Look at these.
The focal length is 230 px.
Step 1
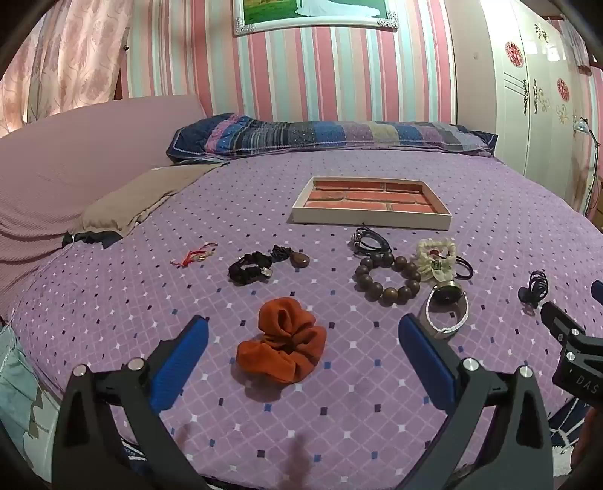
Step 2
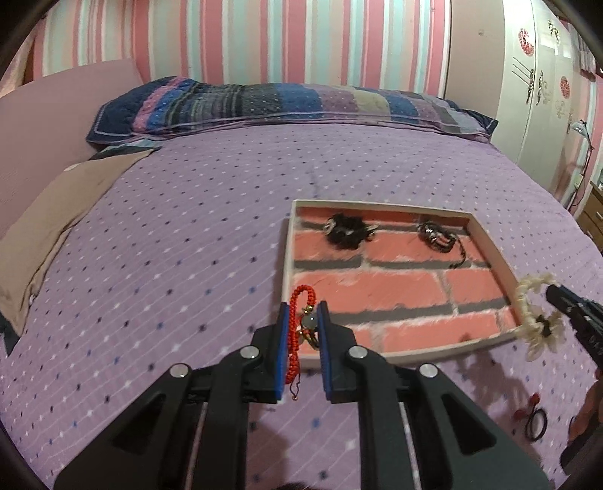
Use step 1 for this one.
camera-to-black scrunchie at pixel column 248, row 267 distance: 333 mm
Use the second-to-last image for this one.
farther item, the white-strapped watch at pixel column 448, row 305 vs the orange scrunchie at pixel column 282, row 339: The white-strapped watch
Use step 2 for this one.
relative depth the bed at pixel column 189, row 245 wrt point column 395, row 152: -321 mm
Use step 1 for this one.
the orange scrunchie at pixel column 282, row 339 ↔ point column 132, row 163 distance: 1269 mm
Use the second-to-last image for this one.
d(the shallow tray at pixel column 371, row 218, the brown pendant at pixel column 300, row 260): 187 mm
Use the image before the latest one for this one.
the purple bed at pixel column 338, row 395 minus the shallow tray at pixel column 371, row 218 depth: -257 mm
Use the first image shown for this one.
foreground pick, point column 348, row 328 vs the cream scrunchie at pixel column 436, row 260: Point column 348, row 328
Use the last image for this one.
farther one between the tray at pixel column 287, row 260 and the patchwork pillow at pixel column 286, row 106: The patchwork pillow
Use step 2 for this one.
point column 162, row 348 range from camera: 199 mm
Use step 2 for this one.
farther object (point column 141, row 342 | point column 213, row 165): Point column 213, row 165
